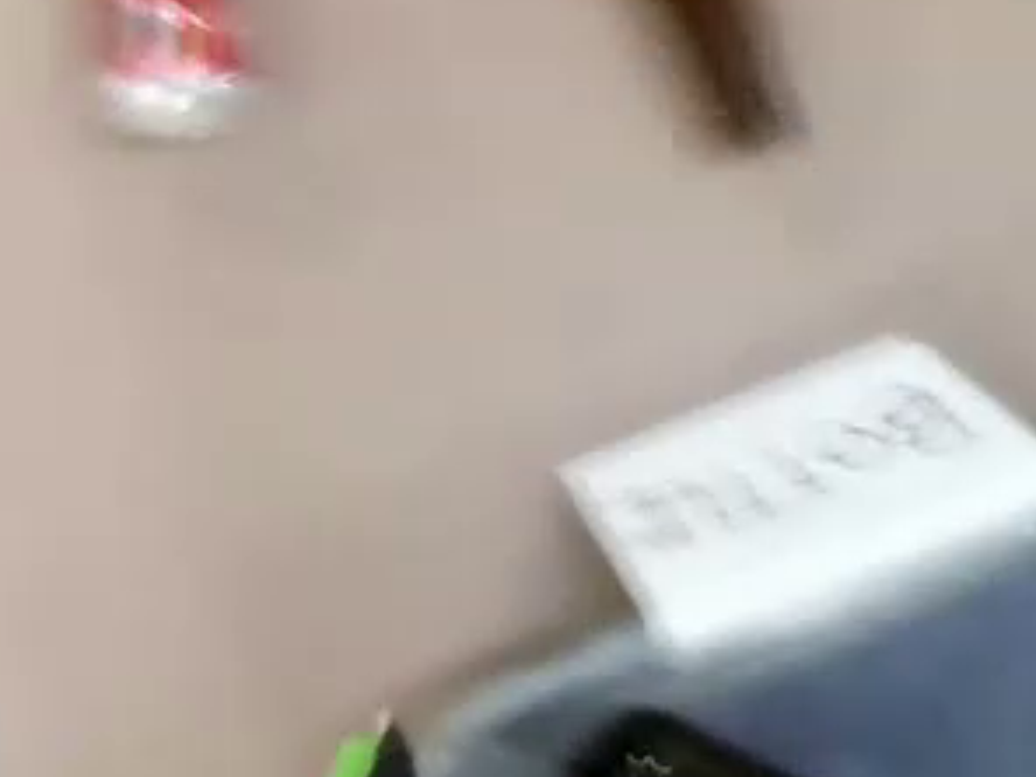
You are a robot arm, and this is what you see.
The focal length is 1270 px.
Side to side, the width of the white sign located at (x=768, y=512) is about 115 mm.
